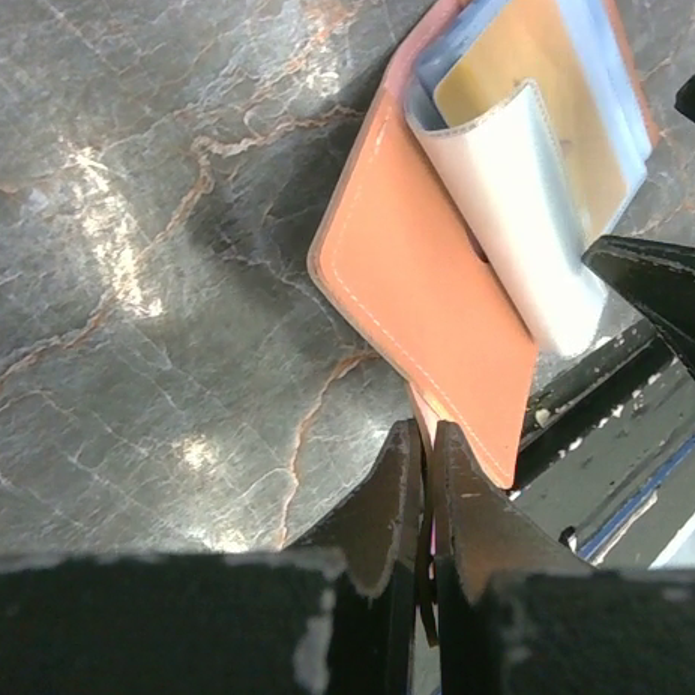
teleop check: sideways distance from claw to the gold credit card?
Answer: right 26 millimeters
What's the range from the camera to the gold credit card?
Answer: 179 millimeters
